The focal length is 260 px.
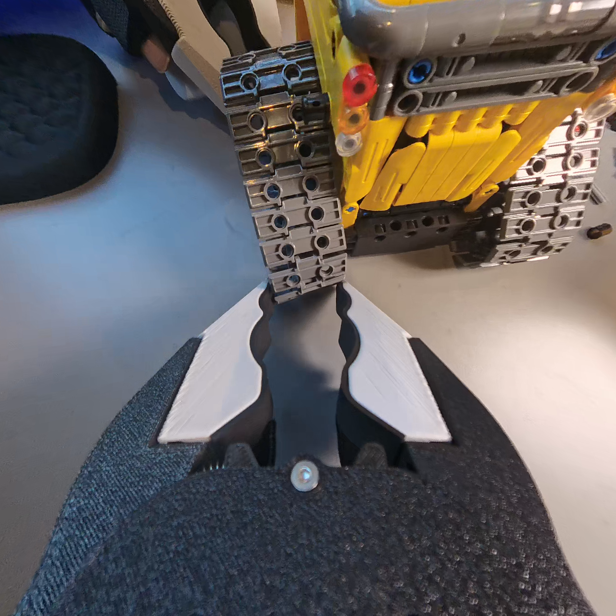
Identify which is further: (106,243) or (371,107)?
(106,243)

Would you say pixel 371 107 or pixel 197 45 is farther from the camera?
pixel 197 45

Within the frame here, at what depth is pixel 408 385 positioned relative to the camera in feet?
0.247

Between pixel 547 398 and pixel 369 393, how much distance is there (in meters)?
0.137

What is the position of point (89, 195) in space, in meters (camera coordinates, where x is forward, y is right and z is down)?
(0.175, -0.148, -0.076)

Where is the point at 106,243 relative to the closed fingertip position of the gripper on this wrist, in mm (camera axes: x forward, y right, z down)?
(14, -131, -27)

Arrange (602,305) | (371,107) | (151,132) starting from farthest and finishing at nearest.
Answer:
(151,132) > (602,305) > (371,107)

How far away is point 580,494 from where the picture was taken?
132 millimetres

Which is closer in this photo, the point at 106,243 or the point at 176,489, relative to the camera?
the point at 176,489

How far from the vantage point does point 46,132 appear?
16.4 centimetres

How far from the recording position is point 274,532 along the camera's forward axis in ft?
0.145

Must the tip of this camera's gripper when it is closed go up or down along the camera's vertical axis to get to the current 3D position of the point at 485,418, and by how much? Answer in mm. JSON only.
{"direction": "down", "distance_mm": 43}

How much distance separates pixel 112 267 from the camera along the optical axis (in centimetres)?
16.3

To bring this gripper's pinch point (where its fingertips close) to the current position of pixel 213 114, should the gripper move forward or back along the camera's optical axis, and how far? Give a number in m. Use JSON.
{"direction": "forward", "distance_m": 0.038}

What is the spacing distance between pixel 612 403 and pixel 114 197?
1.070 feet

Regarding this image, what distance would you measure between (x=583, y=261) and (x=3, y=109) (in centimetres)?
38.2

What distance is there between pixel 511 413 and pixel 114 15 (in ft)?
1.009

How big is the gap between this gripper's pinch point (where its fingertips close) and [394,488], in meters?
0.115

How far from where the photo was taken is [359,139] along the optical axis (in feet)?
0.261

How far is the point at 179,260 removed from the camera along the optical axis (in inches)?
6.47

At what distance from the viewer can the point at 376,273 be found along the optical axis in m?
0.161

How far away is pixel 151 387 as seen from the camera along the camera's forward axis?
7.4 centimetres

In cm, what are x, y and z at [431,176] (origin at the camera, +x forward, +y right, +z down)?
(10.1, 4.8, -5.1)

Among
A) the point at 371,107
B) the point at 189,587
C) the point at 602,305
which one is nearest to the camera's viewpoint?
the point at 189,587

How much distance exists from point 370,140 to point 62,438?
20.5 cm

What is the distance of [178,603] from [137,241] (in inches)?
7.12

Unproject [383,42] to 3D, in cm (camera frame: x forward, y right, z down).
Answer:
(5.5, 1.6, -5.7)
